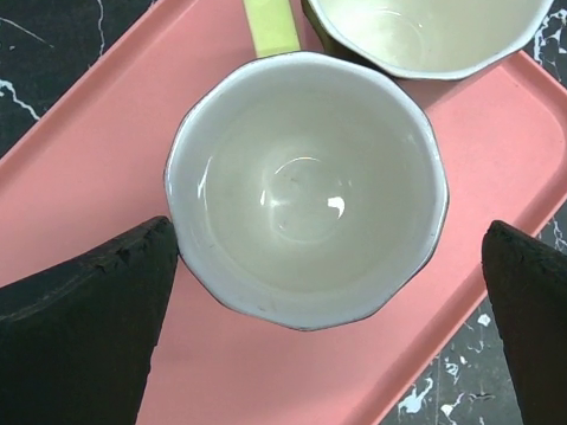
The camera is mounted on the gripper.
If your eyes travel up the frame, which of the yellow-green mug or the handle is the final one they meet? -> The handle.
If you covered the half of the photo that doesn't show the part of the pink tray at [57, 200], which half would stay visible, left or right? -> Left.
